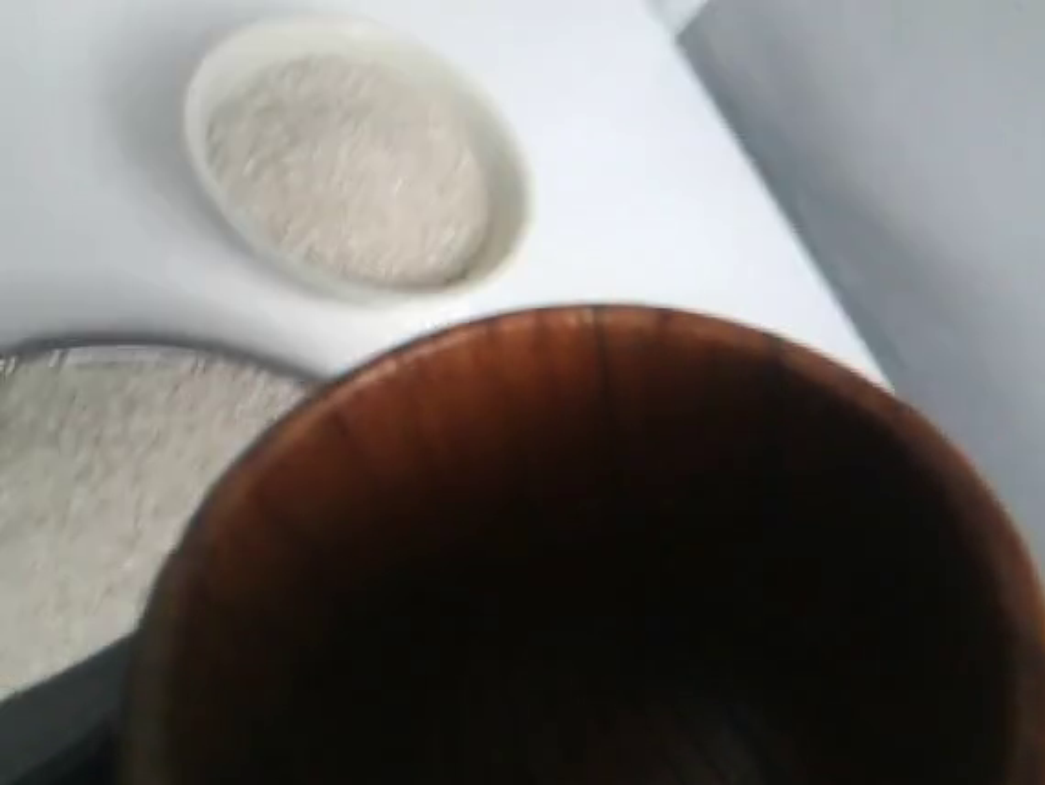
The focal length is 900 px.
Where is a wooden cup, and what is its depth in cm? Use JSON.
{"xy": [605, 420], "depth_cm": 10.0}
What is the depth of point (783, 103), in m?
0.545
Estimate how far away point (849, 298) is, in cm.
54.2
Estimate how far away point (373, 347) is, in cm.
35.2
